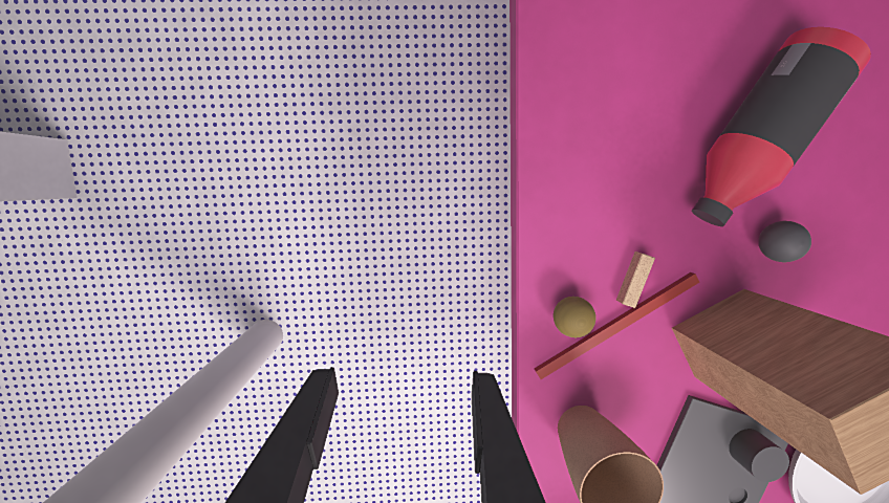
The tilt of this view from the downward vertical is 10°.
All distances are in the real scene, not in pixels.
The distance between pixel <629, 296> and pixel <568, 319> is 72 mm.
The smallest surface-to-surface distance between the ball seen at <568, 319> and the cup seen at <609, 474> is 81 mm.
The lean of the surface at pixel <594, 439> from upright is 5°.
